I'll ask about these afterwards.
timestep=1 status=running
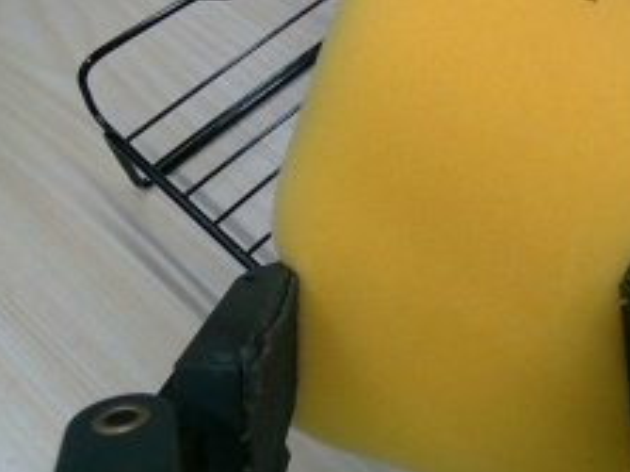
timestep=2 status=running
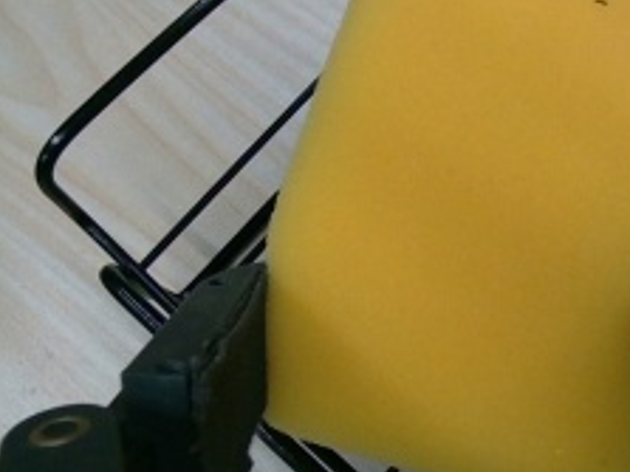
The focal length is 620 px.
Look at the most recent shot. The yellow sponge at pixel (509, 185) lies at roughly 9.3cm from the camera.
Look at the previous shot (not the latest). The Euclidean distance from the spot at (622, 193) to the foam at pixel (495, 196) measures 2.0cm.
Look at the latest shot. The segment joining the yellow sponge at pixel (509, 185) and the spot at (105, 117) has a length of 13.8cm.
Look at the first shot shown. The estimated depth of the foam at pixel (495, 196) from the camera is 9.3cm.
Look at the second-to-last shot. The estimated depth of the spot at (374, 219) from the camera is 9.7cm.
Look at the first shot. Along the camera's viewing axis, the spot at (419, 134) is 9.6cm out.
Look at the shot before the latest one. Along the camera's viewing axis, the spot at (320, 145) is 10.3cm out.
